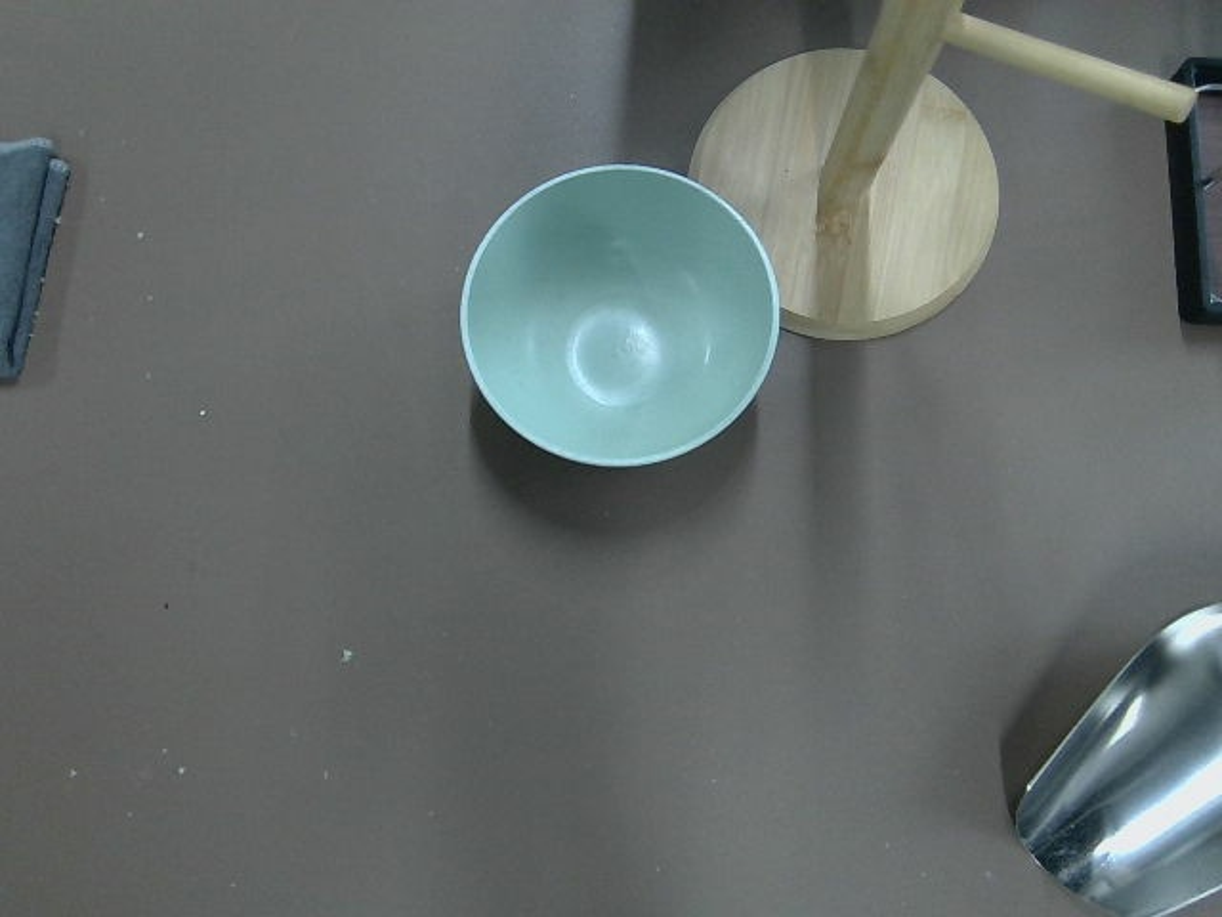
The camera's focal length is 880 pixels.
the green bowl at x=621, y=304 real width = 5.3 inches
